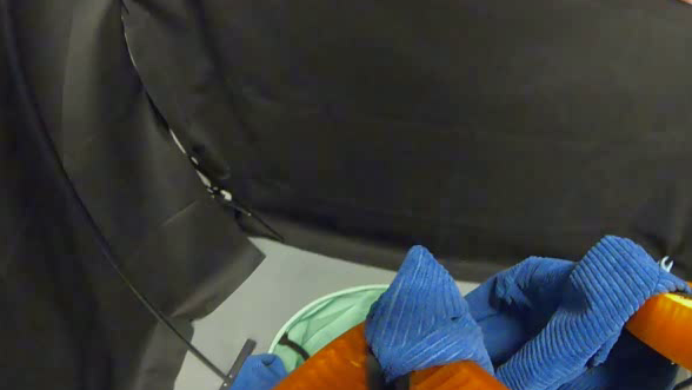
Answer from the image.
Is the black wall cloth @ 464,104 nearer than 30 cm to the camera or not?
no
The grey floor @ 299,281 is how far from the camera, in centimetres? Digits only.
116.7
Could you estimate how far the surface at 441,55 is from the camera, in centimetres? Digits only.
67.9
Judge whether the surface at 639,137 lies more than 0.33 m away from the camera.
yes
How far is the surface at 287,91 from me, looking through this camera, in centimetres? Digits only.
84.7
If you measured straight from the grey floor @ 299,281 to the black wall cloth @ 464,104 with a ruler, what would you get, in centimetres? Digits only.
78.4
